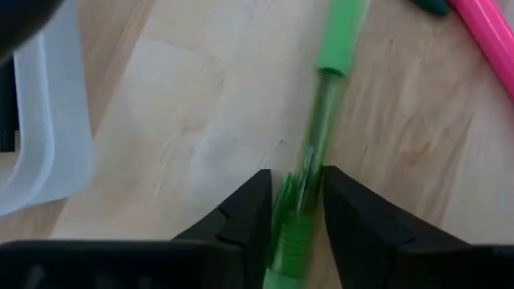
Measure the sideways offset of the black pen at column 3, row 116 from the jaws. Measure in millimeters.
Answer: 105 mm to the left
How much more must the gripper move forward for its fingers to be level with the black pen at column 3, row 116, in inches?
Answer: 0.3 in
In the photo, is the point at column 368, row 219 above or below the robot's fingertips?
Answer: below
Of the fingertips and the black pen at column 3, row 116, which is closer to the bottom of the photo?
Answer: the fingertips
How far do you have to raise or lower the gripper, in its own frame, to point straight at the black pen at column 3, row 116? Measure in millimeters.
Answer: 23 mm up
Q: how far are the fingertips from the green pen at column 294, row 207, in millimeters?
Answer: 16 mm
